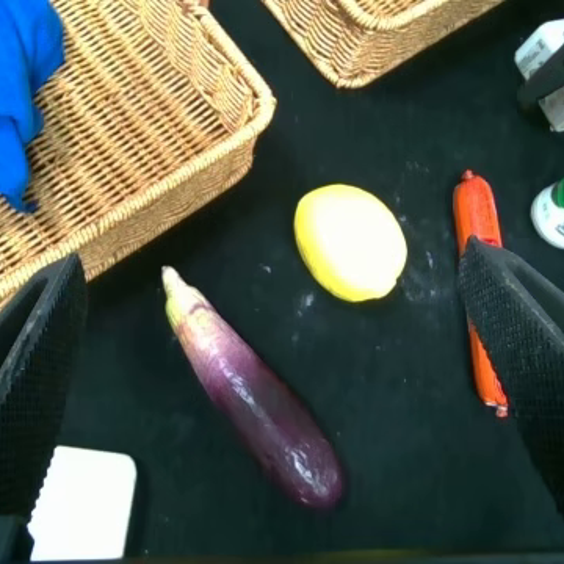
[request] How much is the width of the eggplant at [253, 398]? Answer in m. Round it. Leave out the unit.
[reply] 0.04
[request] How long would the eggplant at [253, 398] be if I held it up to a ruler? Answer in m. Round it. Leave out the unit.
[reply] 0.16
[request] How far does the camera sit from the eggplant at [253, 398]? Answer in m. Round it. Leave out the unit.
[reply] 0.29
